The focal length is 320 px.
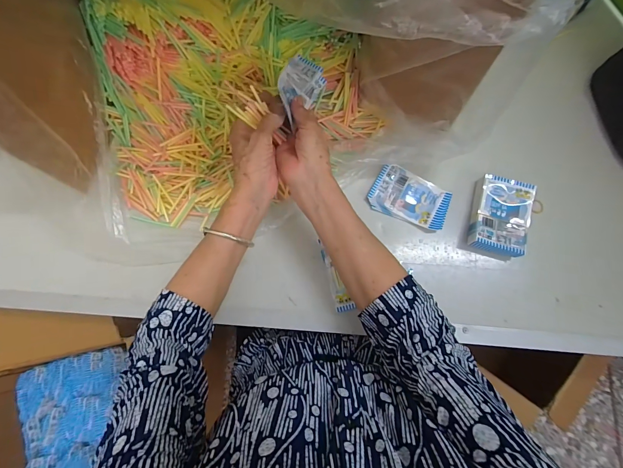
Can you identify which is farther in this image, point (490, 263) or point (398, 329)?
point (490, 263)

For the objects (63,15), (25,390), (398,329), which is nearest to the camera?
(398,329)

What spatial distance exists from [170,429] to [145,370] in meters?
0.07

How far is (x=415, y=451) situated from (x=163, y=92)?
20.83 inches

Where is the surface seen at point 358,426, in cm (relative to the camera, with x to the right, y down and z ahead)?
(4.2, 17.2, 28.4)

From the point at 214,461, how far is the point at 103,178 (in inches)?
15.29

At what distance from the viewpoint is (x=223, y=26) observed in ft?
1.50

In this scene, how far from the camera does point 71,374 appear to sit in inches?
24.61

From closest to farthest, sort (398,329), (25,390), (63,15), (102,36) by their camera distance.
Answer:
(398,329), (63,15), (102,36), (25,390)

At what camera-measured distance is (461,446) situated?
24.3 centimetres

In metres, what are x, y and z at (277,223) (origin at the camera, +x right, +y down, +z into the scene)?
(-0.049, -0.015, 0.466)

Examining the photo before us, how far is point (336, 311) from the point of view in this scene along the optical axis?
44.1 centimetres

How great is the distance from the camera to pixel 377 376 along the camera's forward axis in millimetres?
373

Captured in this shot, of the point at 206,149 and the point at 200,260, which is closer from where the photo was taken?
the point at 200,260

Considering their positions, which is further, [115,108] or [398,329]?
[115,108]

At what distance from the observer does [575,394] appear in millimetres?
788

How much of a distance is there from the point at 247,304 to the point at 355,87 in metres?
0.36

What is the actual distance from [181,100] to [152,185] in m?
0.13

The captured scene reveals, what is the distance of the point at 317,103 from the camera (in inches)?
19.22

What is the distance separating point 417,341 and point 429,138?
274 millimetres

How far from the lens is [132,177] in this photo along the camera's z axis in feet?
1.55

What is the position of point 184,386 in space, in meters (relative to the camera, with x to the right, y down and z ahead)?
(-0.124, 0.149, 0.312)

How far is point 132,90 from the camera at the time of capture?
0.47 meters
